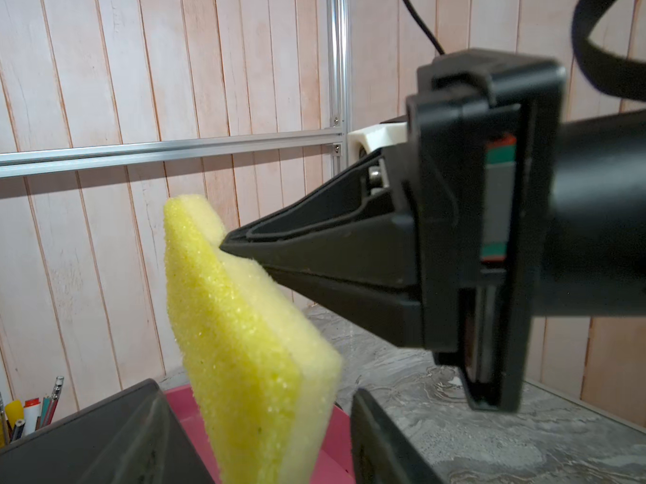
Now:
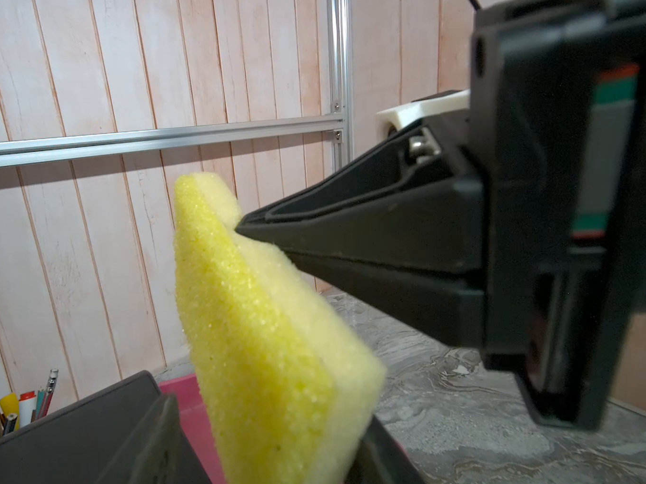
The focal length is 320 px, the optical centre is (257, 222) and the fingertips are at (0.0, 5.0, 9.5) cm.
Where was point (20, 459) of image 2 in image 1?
[23, 464]
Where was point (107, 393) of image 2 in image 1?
[111, 401]
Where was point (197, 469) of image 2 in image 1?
[202, 473]
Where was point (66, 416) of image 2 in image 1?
[70, 424]
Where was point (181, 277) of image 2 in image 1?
[172, 291]
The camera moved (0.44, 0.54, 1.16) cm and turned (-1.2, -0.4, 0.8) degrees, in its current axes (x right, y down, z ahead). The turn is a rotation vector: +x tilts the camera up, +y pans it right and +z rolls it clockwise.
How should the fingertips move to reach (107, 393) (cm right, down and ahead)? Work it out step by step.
Match in image 1: (111, 401)
Lens distortion: small, but non-square pixels can throw off triangulation
Depth ~ 24.3 cm
Right of the camera ~ -11.4 cm
Down from the camera ~ 12.1 cm
Offset = (right, down, depth) - fingertips = (-11.4, 12.1, 24.3) - (0.0, 5.0, 9.5) = (-11.4, 7.1, 14.8) cm
Is that point where the fingertips would close? no
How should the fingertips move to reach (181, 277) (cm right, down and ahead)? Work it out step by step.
Match in image 1: (172, 291)
Lens distortion: small, but non-square pixels can throw off triangulation
Depth ~ 13.5 cm
Right of the camera = (x - centre x) * depth / focal length = (181 - 257) * 13.5 / 320 = -3.2 cm
Down from the camera = (y - centre y) * depth / focal length = (277 - 222) * 13.5 / 320 = 2.3 cm
Offset = (right, down, depth) - fingertips = (-3.2, 2.3, 13.5) - (0.0, 5.0, 9.5) = (-3.2, -2.7, 4.0) cm
Is that point where the fingertips would close? no
